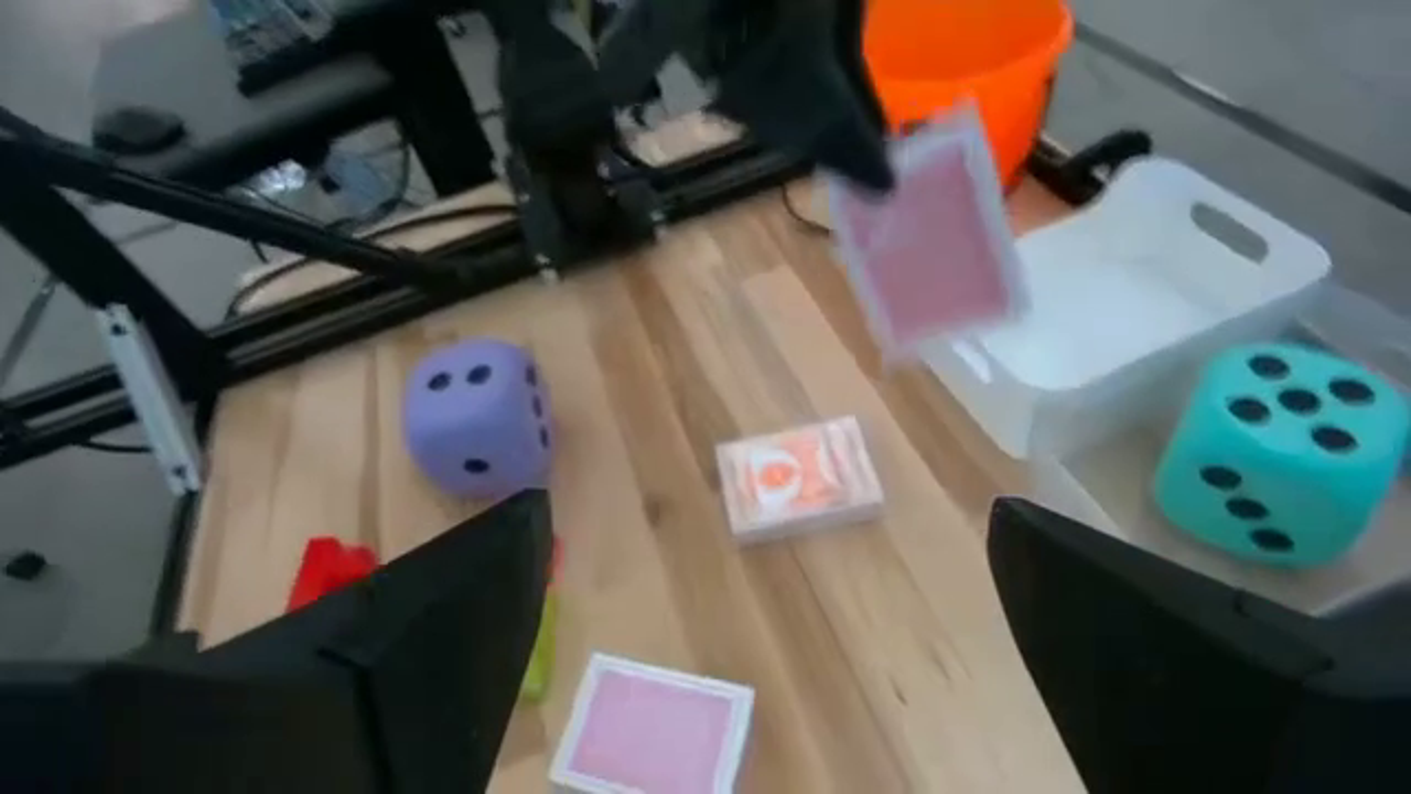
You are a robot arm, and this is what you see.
Give me the width of the pink-backed card at <929, 252>, please.

2.5 inches.

Straight-line distance, the pink-backed card at <929, 252> to the white bin at <1173, 276>?

11.9 inches.

How far off is the white bin at <1173, 276> from whoever took this picture?

19.2 inches.

